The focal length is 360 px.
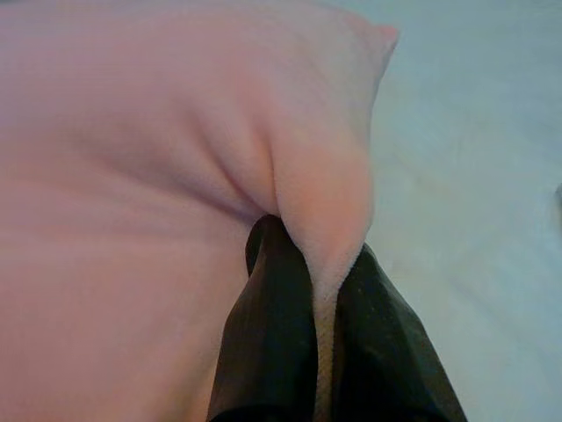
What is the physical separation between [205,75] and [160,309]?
0.220 feet

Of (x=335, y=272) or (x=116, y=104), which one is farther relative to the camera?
(x=116, y=104)

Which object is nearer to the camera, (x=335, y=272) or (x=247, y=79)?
(x=335, y=272)

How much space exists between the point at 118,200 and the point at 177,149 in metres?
0.022

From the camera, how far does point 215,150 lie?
0.321 feet

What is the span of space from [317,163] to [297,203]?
0.012 metres

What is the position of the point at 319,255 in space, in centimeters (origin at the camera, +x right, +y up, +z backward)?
(0.7, -0.9, -6.7)

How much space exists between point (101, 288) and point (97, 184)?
32 mm

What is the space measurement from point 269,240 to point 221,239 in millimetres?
31

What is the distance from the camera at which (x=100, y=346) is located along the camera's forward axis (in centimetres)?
8.0

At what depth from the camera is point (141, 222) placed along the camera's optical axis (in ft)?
0.325

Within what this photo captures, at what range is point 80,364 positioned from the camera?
0.256 feet

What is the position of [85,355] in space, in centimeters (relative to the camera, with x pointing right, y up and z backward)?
(-4.3, -3.3, -7.9)

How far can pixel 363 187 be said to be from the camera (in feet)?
0.251

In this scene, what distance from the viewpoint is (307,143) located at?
85 mm

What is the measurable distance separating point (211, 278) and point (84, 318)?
1.19 inches

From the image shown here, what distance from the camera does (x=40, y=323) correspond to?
3.21 inches

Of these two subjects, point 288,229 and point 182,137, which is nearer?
point 288,229

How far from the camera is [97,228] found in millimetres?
98

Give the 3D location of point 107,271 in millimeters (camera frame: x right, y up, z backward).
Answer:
(-44, -16, -90)

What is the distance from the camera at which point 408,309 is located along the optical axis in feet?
0.203
